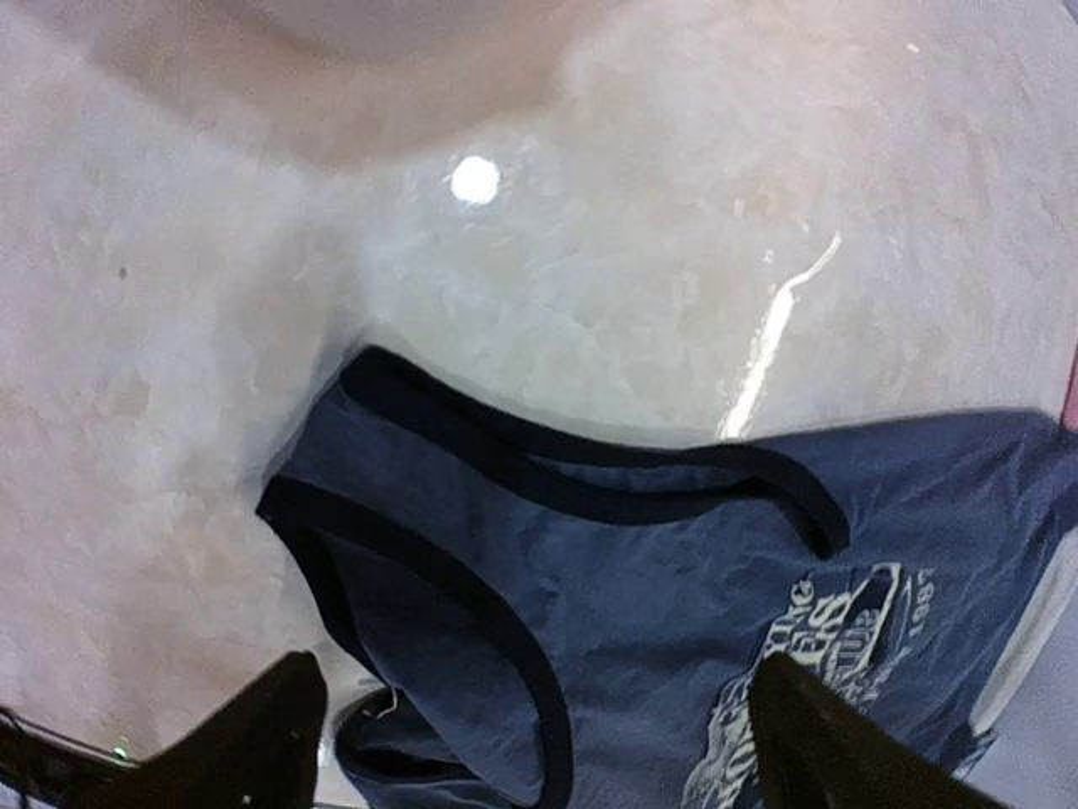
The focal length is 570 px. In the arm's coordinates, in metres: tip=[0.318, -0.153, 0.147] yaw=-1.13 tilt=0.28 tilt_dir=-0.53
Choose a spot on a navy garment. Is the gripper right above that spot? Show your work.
Navy garment: at (566, 602)
Where the gripper would land: (453, 436)
Error right in the picture ~ 0.050 m
Error up in the picture ~ -0.090 m
Picture right, in the arm's axes = (cos(yaw), sin(yaw)) = (cos(-1.13), sin(-1.13)) = (0.427, -0.904)
Picture up, in the arm's axes = (-sin(yaw), cos(yaw)) = (0.904, 0.427)
Move = error right * picture right + error up * picture up = 0.050 * (0.427, -0.904) + (-0.090) * (0.904, 0.427) = (-0.060, -0.084) m
New position = tip + move = (0.318, -0.153) + (-0.060, -0.084) = (0.258, -0.237) m
Distance to move = sqrt((-0.060)**2 + (-0.084)**2) = 0.103 m
Lined up (within 0.02 m)? 0.103 >= 0.02, so no
